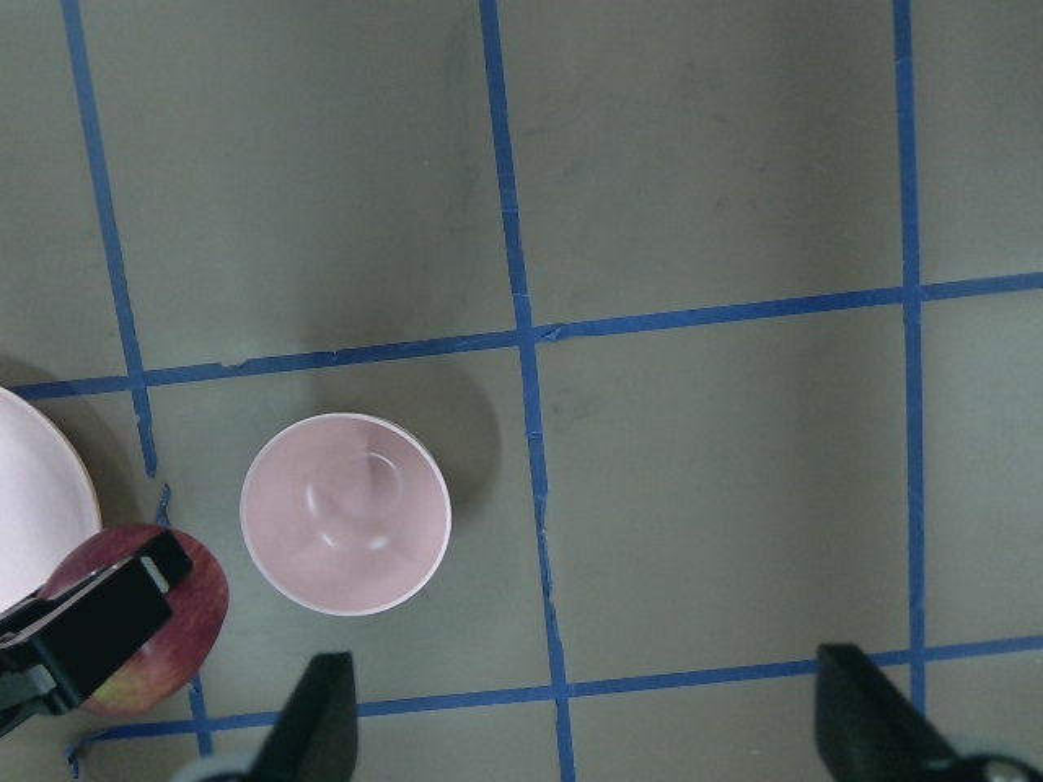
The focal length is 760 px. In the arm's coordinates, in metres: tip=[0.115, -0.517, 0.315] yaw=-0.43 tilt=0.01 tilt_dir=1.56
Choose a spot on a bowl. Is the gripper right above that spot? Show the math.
Bowl: pixel (346, 514)
Spot straight below the gripper: (550, 437)
Offset right in the image ≈ -0.131 m
Offset up in the image ≈ -0.048 m
Image right, in the arm's axes = (cos(yaw), sin(yaw)) = (cos(-0.43), sin(-0.43)) = (0.909, -0.417)
Image up, in the arm's axes = (-sin(yaw), cos(yaw)) = (0.417, 0.909)
Move = offset right × image right + offset up × image up = -0.131 × (0.909, -0.417) + (-0.048) × (0.417, 0.909) = (-0.139, 0.011) m
New position = tip + move = (0.115, -0.517) + (-0.139, 0.011) = (-0.024, -0.506) m
Distance to move = √((-0.139)² + 0.011²) = 0.139 m
Lined up (within 0.02 m)? 0.139 ≥ 0.02, so no
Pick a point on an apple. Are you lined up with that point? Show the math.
Apple: pixel (171, 655)
Spot straight below the gripper: (550, 437)
Offset right in the image ≈ -0.171 m
Offset up in the image ≈ -0.071 m
Image right, in the arm's axes = (cos(yaw), sin(yaw)) = (cos(-0.43), sin(-0.43)) = (0.909, -0.417)
Image up, in the arm's axes = (-sin(yaw), cos(yaw)) = (0.417, 0.909)
Move = offset right × image right + offset up × image up = -0.171 × (0.909, -0.417) + (-0.071) × (0.417, 0.909) = (-0.185, 0.007) m
New position = tip + move = (0.115, -0.517) + (-0.185, 0.007) = (-0.070, -0.510) m
Distance to move = √((-0.185)² + 0.007²) = 0.185 m
Lined up (within 0.02 m)? 0.185 ≥ 0.02, so no
